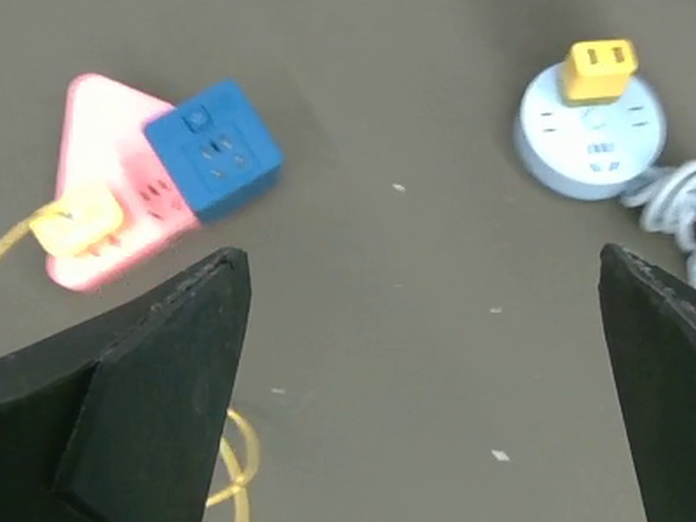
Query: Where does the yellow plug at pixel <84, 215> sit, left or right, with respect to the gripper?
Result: Left
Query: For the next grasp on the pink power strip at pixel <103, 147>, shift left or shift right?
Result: Left
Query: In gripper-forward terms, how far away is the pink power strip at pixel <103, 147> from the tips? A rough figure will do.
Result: Around 20 centimetres
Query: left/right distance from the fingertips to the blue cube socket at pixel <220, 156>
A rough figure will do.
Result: 11 centimetres left
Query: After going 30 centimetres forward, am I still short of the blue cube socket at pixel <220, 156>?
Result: Nope
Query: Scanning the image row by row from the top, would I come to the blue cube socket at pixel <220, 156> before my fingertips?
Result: Yep
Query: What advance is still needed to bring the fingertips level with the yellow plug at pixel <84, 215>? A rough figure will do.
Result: Around 14 centimetres
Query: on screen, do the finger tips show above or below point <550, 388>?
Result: Above
